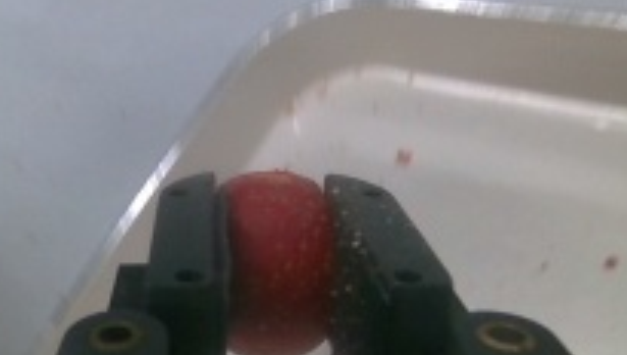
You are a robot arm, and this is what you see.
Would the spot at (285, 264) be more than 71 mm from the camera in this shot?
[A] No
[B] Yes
[B]
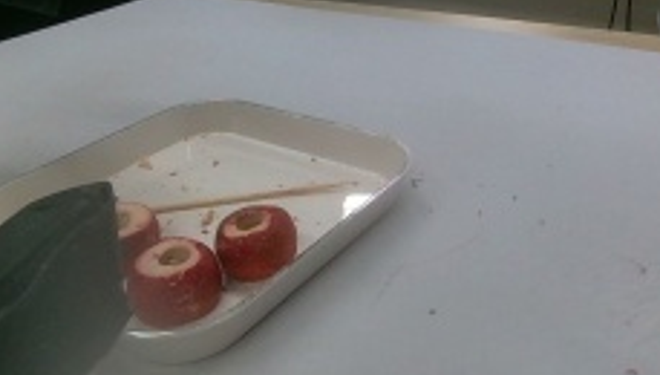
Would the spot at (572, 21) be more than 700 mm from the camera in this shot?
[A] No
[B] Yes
[B]
